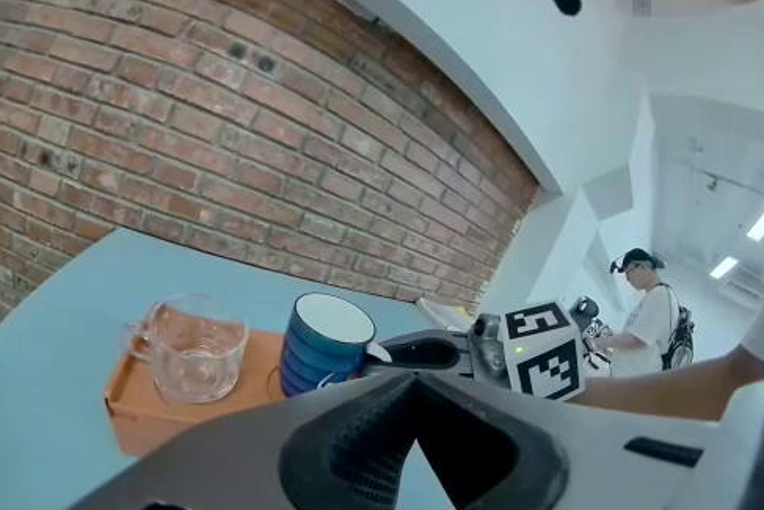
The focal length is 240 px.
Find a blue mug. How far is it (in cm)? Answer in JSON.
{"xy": [330, 336], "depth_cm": 17.8}
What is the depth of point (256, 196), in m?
0.466
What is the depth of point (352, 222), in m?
0.609
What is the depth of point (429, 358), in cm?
23.6
